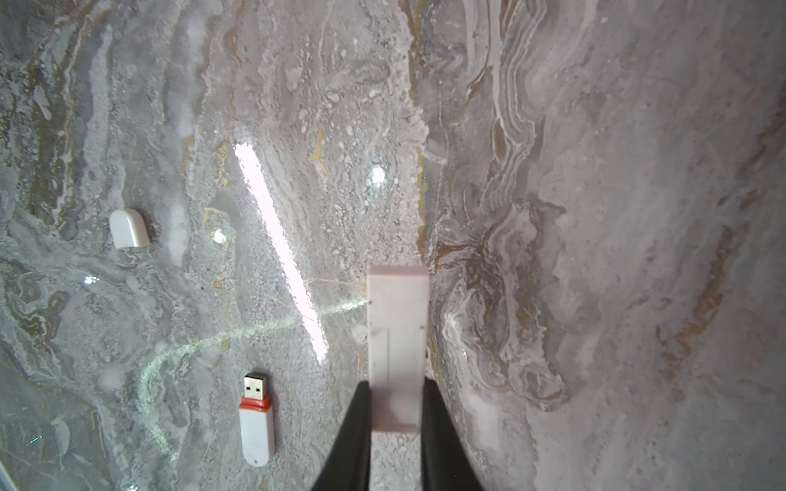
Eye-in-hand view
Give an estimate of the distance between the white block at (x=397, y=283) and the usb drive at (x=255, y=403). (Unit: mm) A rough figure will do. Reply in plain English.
Just about 129 mm.
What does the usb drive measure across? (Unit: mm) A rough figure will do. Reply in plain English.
About 19 mm, judging by the image.
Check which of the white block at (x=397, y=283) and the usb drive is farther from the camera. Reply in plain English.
The usb drive.
